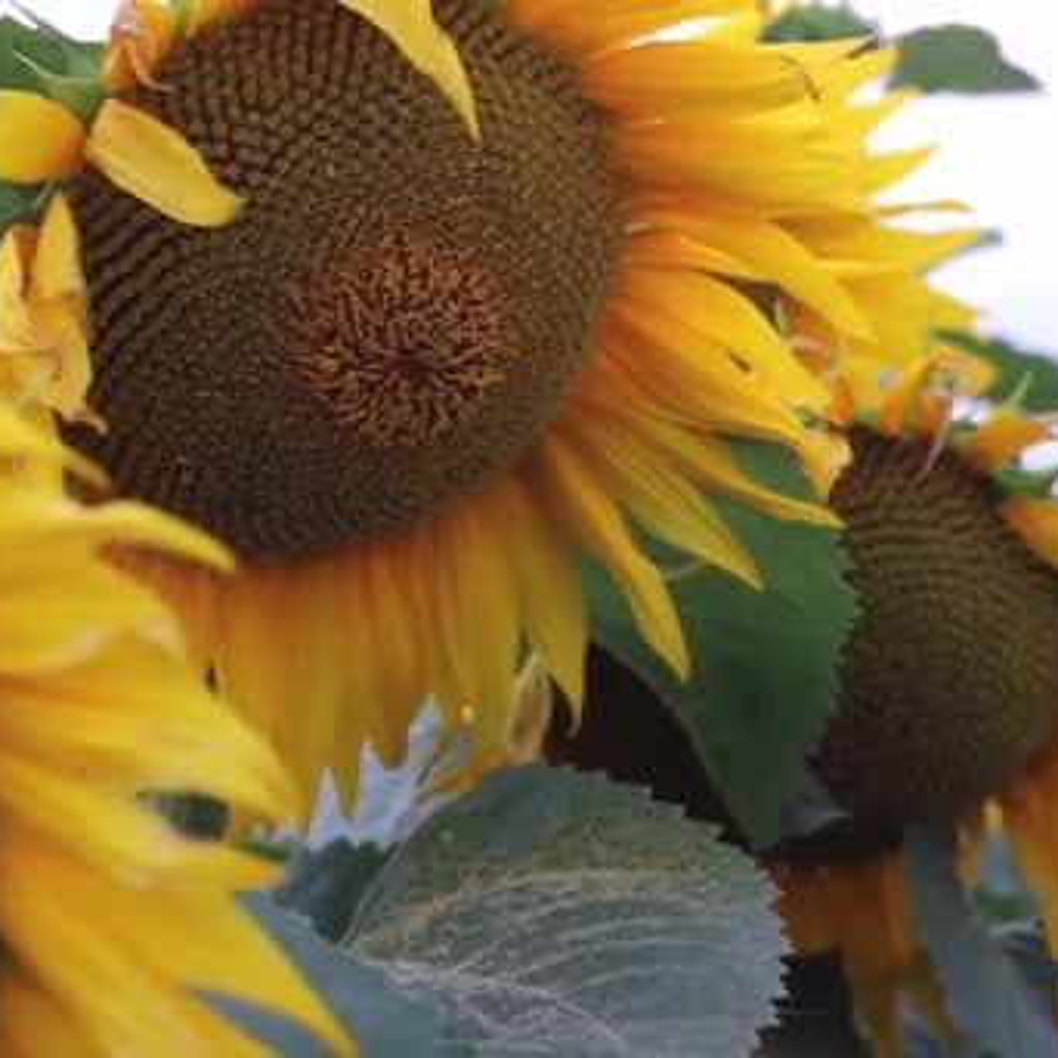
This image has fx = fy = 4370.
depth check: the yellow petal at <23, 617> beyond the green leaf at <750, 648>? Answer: no
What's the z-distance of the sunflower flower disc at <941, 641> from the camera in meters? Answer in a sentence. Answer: That's 1.46 metres.
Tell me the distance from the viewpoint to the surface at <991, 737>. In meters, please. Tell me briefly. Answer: Depth: 1.48 metres.
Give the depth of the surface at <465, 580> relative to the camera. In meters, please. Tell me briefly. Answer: Maybe 1.38 metres.
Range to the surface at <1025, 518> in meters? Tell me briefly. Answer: Close to 1.51 metres.
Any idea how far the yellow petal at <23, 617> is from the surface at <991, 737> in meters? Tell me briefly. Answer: Straight line: 0.54 metres.
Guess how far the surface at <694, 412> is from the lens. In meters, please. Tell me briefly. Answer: Depth: 1.37 metres.
